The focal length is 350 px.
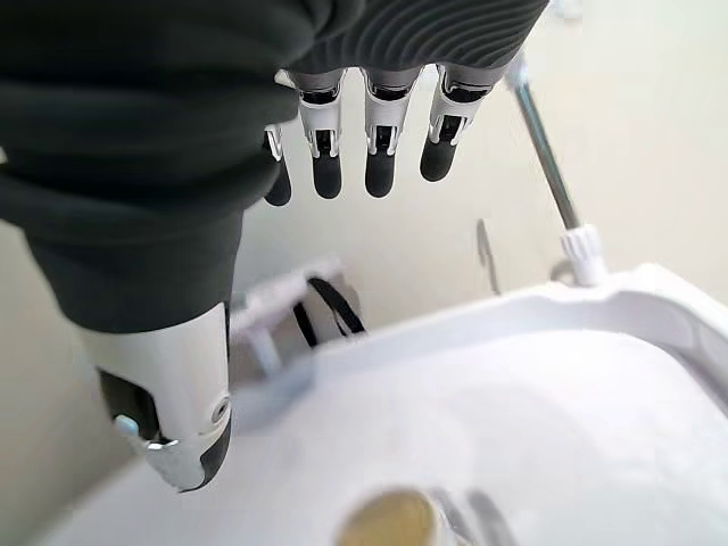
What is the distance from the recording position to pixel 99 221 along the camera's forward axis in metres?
0.052

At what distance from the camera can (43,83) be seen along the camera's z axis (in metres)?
0.044

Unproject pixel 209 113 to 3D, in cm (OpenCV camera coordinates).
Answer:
(-2.1, -2.4, 5.1)

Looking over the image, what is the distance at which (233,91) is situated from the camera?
52 mm

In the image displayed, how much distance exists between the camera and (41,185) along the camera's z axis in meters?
0.050

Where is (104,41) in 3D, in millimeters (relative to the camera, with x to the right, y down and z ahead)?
(-31, -29, 43)

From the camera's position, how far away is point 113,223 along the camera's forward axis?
0.053m

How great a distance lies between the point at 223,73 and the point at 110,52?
0.044 ft

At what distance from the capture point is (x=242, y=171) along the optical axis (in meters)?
0.061

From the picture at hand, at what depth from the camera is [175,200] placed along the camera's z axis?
56mm

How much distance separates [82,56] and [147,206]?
20 millimetres

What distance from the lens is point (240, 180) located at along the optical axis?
61 millimetres

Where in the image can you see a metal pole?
(546, 149)
